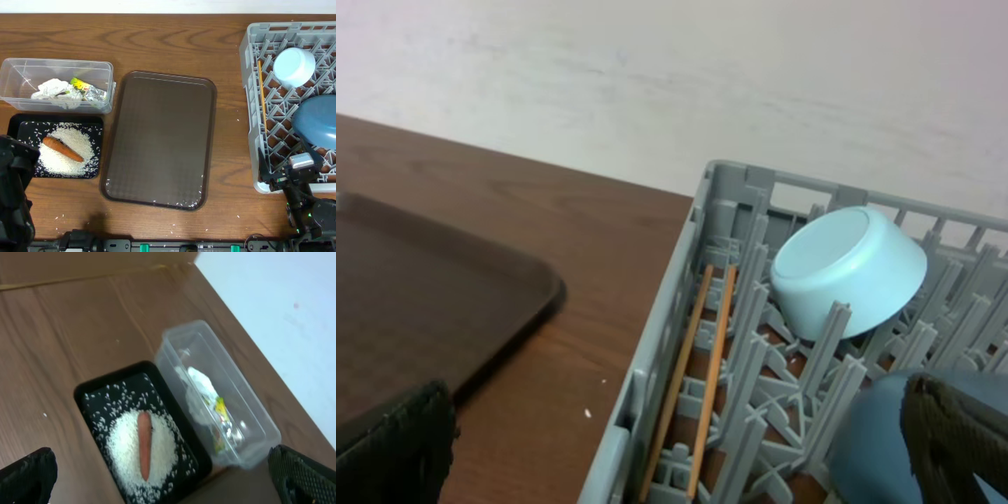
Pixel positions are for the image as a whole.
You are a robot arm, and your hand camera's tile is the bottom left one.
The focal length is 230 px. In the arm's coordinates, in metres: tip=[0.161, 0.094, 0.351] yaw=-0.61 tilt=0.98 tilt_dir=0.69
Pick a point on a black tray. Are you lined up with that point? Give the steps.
Black tray: at (93, 392)
Going straight down, the gripper lands at: (84, 485)
Offset right in the picture ≈ -0.009 m (as if seen from straight overhead; perspective puts the point's pixel right of the landing spot)
Offset up in the picture ≈ 0.175 m
Picture right, in the arm's axes = (cos(yaw), sin(yaw)) = (cos(-0.61), sin(-0.61)) = (0.820, -0.573)
Picture up, in the arm's axes = (-sin(yaw), cos(yaw)) = (0.573, 0.820)
Move = offset right × picture right + offset up × picture up = -0.009 × (0.820, -0.573) + 0.175 × (0.573, 0.820) = (0.093, 0.149) m
Target = tip + move = (0.161, 0.094) + (0.093, 0.149) = (0.254, 0.243) m
Distance to move = √(0.093² + 0.149²) = 0.176 m
Lined up (within 0.02 m)? 0.176 ≥ 0.02, so no
